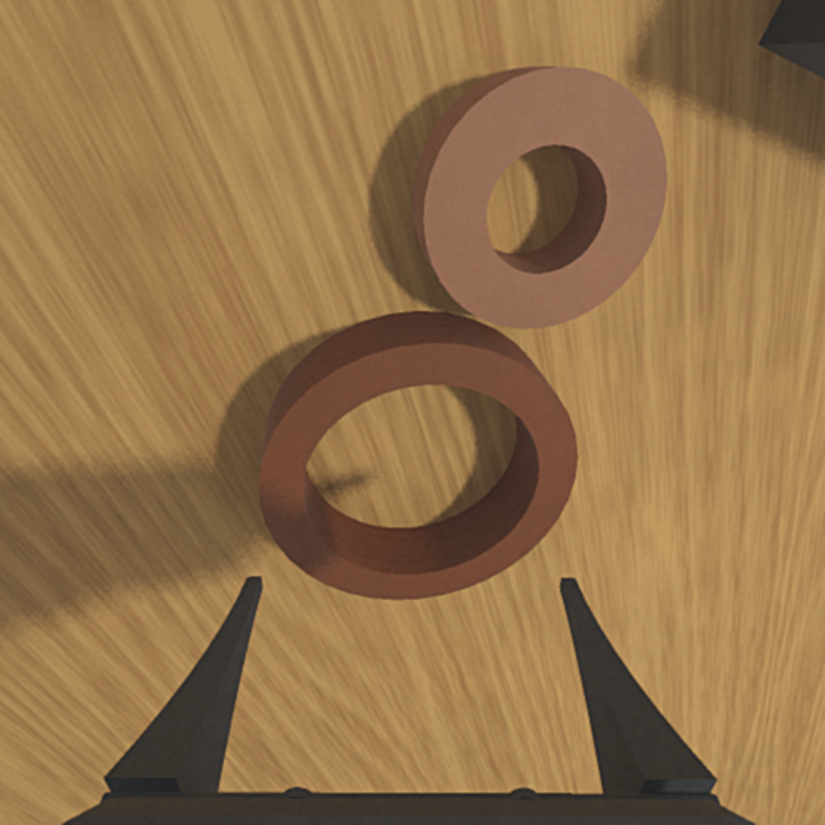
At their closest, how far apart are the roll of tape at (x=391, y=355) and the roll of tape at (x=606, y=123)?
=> About 6 millimeters.
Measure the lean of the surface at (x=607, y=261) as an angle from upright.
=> About 90°.
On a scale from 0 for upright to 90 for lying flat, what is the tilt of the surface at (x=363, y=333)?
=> About 0°.
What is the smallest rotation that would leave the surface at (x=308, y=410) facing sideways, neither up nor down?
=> About 90°.
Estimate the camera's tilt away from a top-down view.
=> About 33°.
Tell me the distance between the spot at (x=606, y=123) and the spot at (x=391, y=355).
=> About 78 millimeters.
